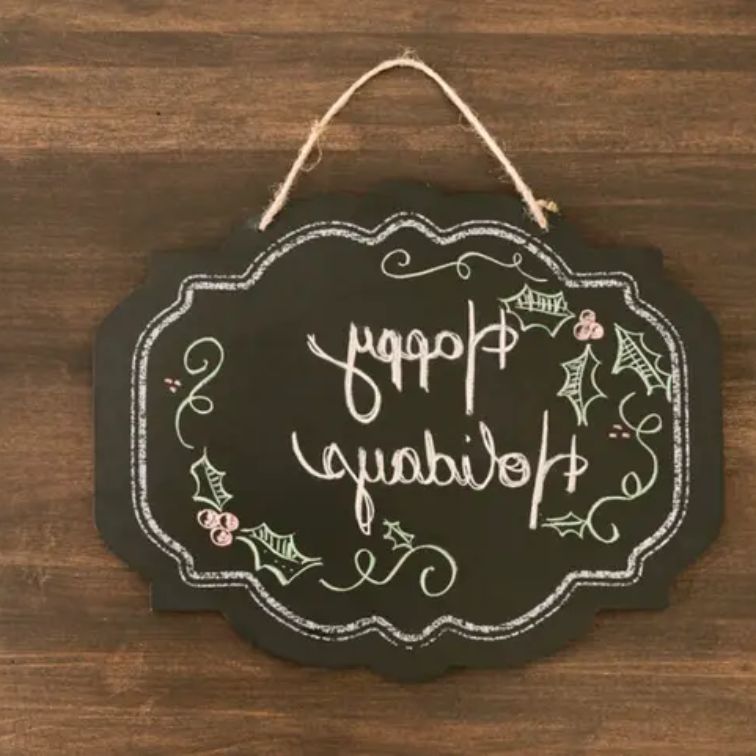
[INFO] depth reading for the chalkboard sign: 29.0 in
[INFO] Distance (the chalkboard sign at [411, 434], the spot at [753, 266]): 7.4 in
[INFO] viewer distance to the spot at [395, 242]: 29.2 in
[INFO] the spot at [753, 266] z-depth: 29.6 in
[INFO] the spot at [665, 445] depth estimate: 29.0 in
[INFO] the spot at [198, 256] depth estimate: 29.1 in
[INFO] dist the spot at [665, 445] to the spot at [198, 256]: 9.5 in
